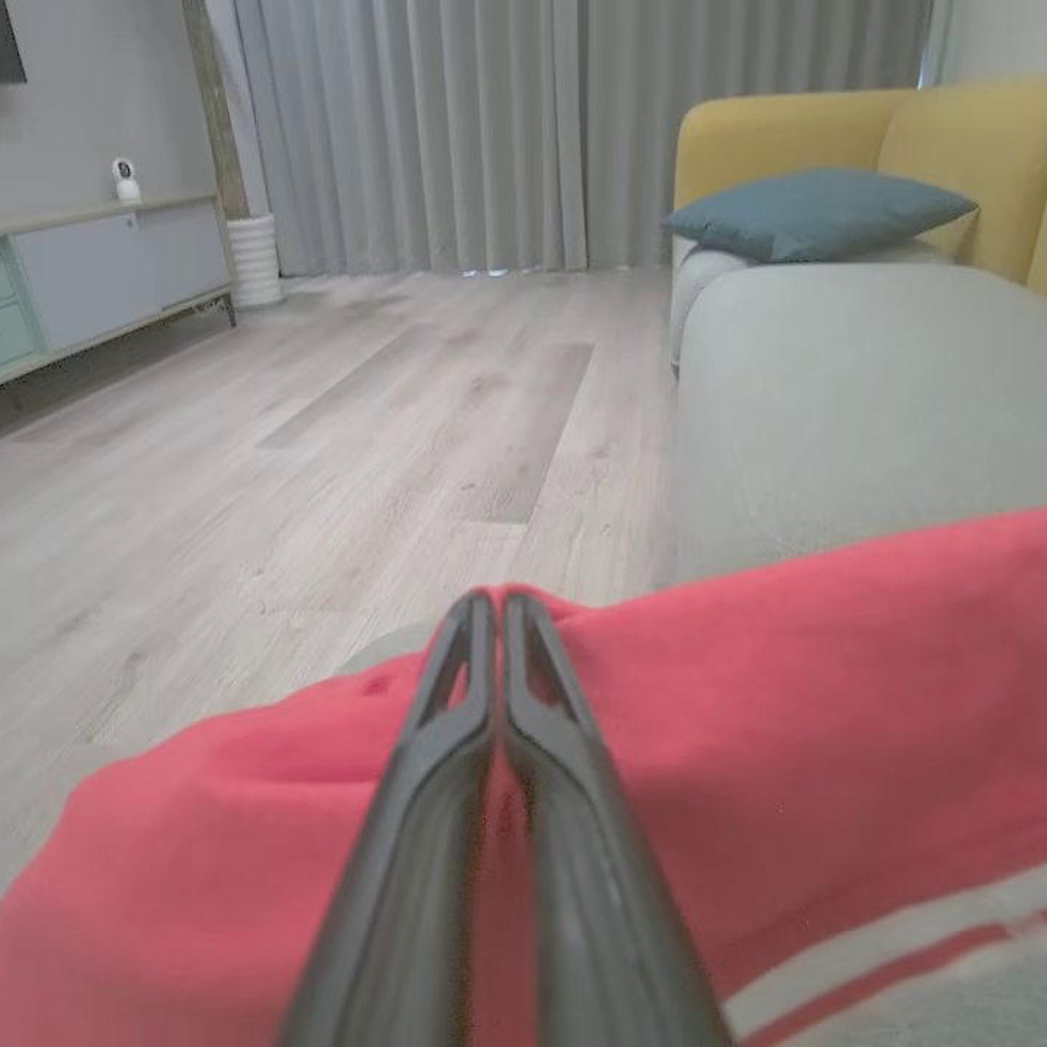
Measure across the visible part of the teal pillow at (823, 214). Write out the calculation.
True size ~ 64.8 cm
Opposite edges: (665, 221), (974, 209)
Size in the image = sqrt((974 - 665)**2 + (221 - 209)**2) = 309 px
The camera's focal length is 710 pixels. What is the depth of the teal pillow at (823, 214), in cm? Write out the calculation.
Distance = focal length * true size / size in the image = 710 * 64.8 / 309 = 148.9 cm
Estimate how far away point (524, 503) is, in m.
1.37
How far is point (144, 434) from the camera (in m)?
1.85
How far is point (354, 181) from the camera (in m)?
3.58
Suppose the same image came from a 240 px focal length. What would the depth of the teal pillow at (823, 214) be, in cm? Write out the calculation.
Distance = focal length * true size / size in the image = 240 * 64.8 / 309 = 50.3 cm
